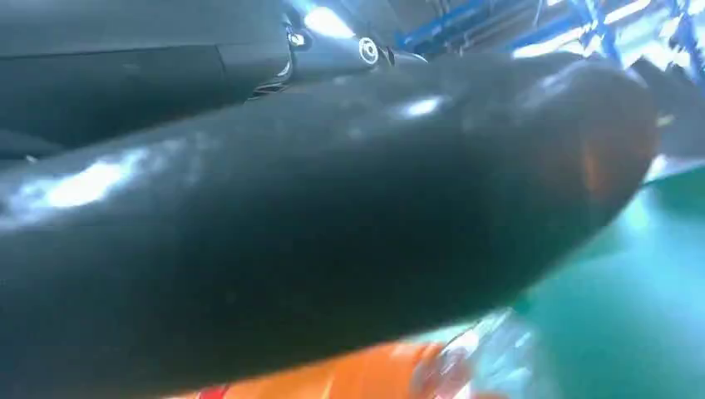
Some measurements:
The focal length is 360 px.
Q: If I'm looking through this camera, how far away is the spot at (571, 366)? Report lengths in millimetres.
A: 192 mm
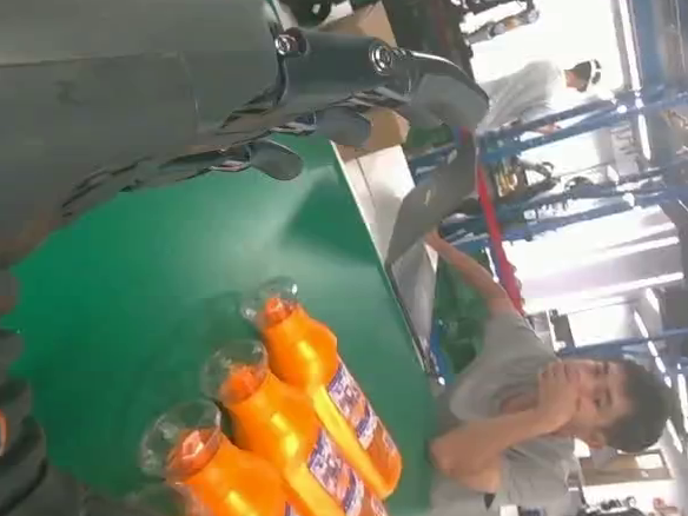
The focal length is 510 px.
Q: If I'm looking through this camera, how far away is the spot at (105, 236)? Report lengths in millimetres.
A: 394 mm
